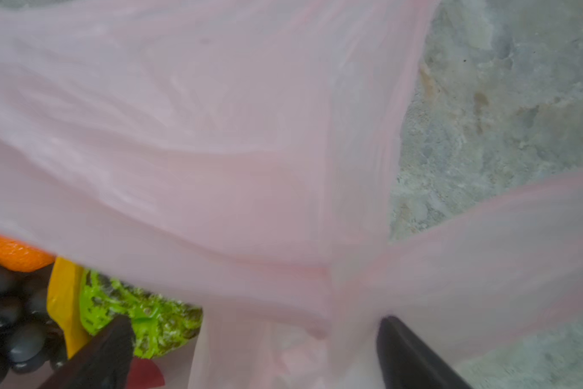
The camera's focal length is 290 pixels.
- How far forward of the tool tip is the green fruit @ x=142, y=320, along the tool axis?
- Approx. 37 mm.
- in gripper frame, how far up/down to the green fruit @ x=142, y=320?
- 42 mm down.
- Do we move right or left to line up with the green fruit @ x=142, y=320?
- Left.
